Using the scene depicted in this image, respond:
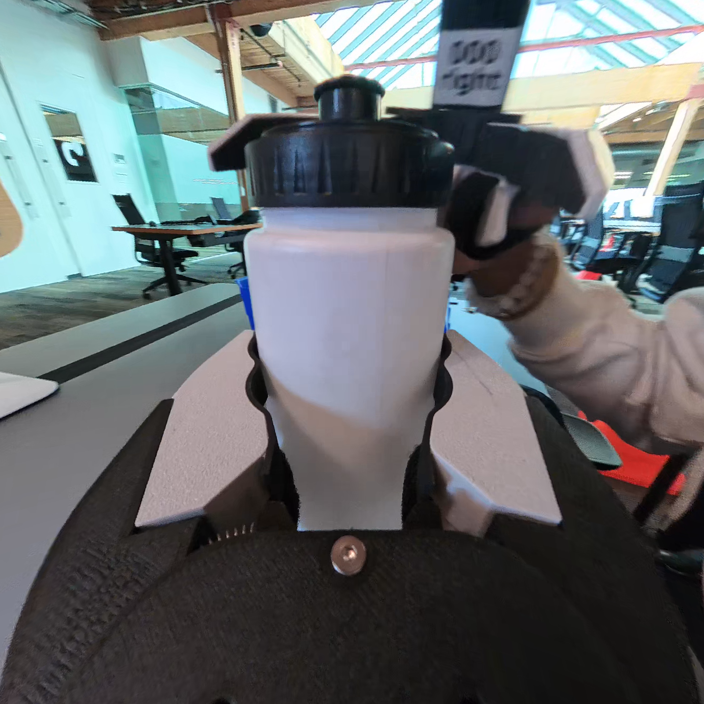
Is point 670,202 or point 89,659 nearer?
point 89,659

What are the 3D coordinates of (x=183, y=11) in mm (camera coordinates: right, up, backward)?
(-2047, 4142, -3589)

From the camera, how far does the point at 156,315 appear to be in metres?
0.596

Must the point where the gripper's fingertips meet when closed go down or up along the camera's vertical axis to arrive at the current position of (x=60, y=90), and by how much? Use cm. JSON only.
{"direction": "up", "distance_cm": 318.0}

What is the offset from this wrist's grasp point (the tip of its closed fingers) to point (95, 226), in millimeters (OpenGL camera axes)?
(-3591, 1744, -3992)

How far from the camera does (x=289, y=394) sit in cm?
9.7

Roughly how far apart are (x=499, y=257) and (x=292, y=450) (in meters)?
0.195

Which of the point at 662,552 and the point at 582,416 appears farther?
the point at 582,416

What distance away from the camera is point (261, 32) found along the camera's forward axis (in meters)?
3.775

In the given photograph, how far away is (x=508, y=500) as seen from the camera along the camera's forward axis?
6.1 cm

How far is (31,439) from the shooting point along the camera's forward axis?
0.271m

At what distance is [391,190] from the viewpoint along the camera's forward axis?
72 mm

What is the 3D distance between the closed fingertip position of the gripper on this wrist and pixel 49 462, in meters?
0.291

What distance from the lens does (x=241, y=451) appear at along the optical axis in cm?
7.1

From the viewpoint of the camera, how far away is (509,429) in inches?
3.03

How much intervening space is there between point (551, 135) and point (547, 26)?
24.621 feet

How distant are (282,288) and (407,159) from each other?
0.045 metres

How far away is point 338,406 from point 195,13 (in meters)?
5.712

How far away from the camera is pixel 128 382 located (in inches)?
14.24

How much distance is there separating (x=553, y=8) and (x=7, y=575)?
7.464 metres

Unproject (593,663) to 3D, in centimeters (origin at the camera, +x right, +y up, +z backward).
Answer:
(3.2, -4.1, -3.9)

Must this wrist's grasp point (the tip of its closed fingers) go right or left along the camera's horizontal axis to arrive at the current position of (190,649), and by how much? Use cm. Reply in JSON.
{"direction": "left", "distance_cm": 2.1}

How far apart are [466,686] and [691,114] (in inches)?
315.17

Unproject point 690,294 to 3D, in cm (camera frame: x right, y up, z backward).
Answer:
(28.7, 4.9, -25.0)

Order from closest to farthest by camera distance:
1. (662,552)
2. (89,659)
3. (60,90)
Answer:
(89,659), (662,552), (60,90)

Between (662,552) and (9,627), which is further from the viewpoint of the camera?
(662,552)

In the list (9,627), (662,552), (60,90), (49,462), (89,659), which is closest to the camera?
(89,659)
